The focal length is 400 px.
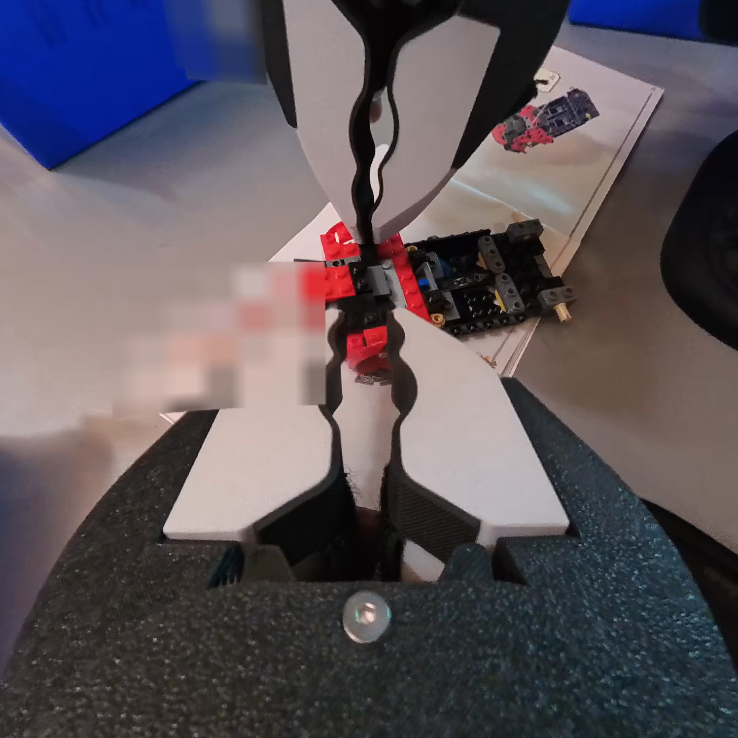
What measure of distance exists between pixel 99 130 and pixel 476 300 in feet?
0.775

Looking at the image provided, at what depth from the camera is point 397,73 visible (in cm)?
11.3

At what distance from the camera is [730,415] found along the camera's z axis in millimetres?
184

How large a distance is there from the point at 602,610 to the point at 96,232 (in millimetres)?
249

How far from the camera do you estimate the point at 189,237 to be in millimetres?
204

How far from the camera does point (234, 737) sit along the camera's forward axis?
4.4 cm

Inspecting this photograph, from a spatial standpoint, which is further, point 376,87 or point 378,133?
point 378,133

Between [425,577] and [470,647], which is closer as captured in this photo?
[470,647]

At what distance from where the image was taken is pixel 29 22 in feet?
0.537

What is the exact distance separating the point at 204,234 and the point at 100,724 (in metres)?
0.204

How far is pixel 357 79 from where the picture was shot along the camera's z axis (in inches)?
4.55

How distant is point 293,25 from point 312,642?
0.484 ft

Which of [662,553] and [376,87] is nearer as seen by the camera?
[662,553]

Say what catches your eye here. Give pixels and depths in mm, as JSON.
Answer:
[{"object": "blue bin", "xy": [48, 10], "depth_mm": 165}, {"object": "half-built lego car", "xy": [411, 287], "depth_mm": 181}, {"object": "grey table", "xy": [74, 225], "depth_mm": 202}, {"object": "instruction booklet", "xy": [576, 164], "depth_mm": 241}]

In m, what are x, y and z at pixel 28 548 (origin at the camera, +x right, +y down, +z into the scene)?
(-0.122, 0.063, 0.147)

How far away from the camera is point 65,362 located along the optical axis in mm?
174

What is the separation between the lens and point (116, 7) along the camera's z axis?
18.4 cm

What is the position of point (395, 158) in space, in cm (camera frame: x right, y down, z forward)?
(0.9, -7.5, 13.4)
